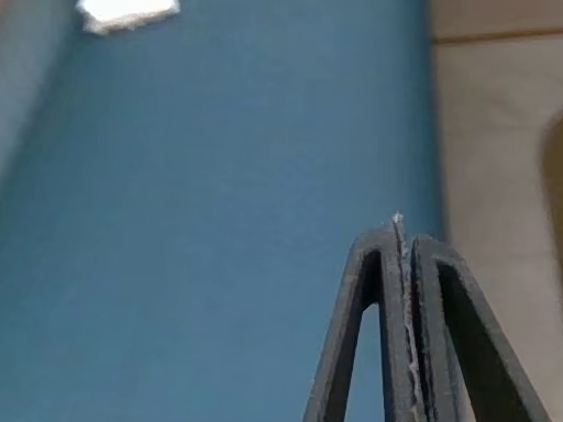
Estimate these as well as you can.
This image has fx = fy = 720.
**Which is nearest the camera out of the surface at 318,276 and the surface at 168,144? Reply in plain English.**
Comparing the surface at 318,276 with the surface at 168,144, the nearer to the camera is the surface at 318,276.

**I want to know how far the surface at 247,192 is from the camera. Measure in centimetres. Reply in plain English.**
Relative to the camera, the surface at 247,192 sits at a depth of 75 centimetres.

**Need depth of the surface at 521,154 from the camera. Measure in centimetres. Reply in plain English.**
In this image, the depth of the surface at 521,154 is roughly 133 centimetres.

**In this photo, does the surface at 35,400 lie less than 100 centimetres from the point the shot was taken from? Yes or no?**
yes

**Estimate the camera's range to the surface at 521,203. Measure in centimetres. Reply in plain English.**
The z-distance from the camera to the surface at 521,203 is 125 centimetres.

